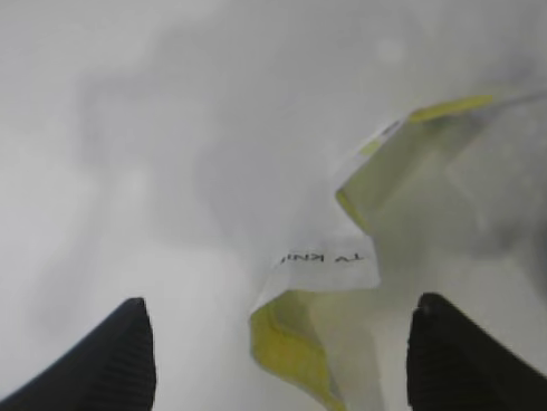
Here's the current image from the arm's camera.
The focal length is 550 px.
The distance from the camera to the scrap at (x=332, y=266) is 163 mm.
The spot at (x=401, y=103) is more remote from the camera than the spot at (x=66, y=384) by 74 mm.
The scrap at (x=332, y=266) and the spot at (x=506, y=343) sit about 56 mm from each other.
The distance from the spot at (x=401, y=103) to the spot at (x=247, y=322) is 80 mm.
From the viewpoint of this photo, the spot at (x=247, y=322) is 169 mm away.
